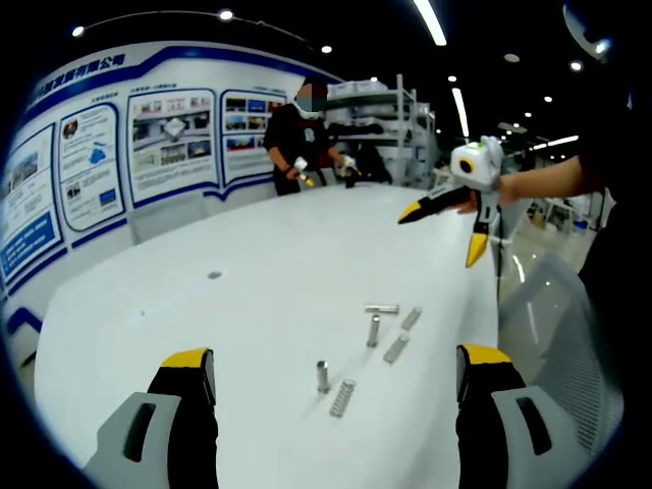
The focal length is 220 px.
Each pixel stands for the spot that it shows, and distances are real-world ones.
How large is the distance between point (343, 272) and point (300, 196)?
0.974m

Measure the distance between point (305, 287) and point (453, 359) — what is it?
1.034 feet

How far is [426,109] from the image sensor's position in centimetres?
262.0

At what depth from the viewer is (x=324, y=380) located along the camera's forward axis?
21.9 cm

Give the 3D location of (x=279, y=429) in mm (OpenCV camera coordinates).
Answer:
(-60, 206, 179)

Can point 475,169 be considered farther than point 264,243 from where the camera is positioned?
No

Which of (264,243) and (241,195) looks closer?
(264,243)

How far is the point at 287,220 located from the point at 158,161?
1.671 meters

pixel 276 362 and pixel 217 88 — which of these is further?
pixel 217 88

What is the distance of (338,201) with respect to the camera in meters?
1.177

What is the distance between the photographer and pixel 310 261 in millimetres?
548

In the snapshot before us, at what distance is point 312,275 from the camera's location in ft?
1.591

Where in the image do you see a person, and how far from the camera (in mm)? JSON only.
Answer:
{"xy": [301, 142], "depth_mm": 1436}

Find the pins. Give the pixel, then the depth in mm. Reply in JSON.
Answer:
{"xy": [374, 331], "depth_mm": 284}

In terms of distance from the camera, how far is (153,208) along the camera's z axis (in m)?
0.741

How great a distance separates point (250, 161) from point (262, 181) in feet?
1.062

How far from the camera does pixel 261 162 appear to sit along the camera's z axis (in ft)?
7.901

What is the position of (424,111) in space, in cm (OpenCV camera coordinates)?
(144.0, -214.8, 263.1)

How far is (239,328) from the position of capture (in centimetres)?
32.8
